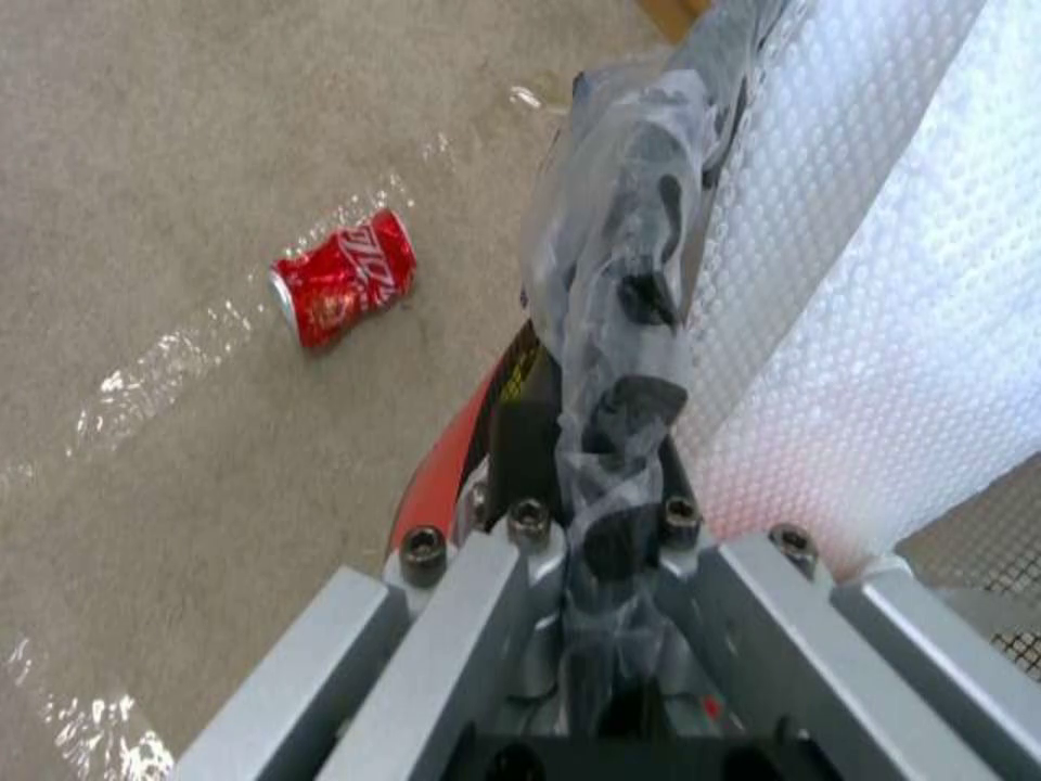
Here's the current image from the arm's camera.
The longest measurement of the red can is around 12 cm.
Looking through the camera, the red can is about 48 cm away.
